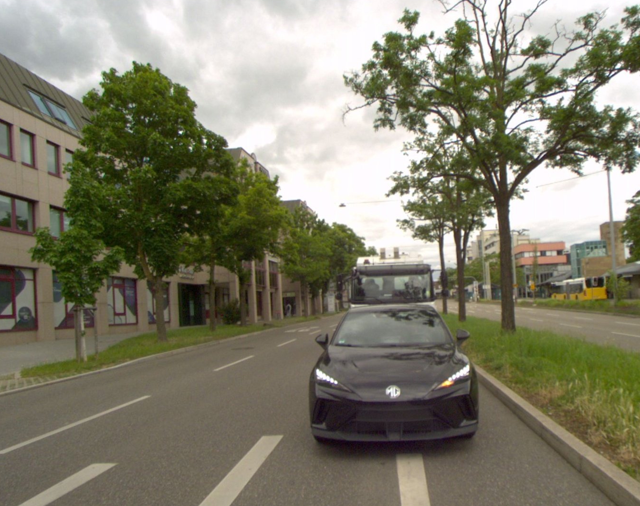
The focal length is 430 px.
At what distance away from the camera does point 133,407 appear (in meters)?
7.83

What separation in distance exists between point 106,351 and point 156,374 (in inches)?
292

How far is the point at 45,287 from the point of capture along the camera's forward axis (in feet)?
76.4

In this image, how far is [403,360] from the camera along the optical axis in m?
4.80

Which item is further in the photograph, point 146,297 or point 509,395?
point 146,297

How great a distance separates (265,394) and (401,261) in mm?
6765

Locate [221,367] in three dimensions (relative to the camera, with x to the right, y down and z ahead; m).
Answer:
(-2.66, 3.27, 12.49)

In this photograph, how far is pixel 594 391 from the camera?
533 centimetres

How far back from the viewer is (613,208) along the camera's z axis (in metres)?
30.5

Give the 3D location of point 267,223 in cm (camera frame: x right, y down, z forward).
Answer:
(-266, -157, 2564)

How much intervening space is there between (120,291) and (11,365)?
13.4 metres

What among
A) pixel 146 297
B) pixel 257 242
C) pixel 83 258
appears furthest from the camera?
pixel 146 297

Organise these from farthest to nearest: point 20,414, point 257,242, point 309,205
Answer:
point 309,205 > point 257,242 > point 20,414

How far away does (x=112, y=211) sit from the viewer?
1855 cm

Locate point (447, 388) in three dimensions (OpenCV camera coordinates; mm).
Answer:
(1253, 1310, 3949)

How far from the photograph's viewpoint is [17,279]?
73.8ft

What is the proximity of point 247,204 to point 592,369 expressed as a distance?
2080 centimetres

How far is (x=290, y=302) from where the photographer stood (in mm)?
54757

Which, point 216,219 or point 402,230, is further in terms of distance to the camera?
point 402,230

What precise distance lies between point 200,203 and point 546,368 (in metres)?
15.7

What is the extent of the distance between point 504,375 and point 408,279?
16.4 feet

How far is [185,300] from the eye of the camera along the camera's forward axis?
1494 inches

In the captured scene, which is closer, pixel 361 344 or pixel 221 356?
pixel 361 344
